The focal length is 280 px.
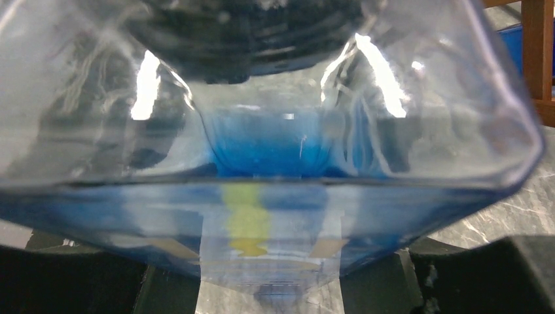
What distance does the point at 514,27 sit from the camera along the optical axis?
0.276 meters

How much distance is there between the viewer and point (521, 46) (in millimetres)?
257

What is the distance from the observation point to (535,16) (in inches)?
9.28

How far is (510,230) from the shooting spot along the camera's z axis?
28.9 cm

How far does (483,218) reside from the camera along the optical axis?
0.970 feet

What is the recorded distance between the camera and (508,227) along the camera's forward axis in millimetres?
290
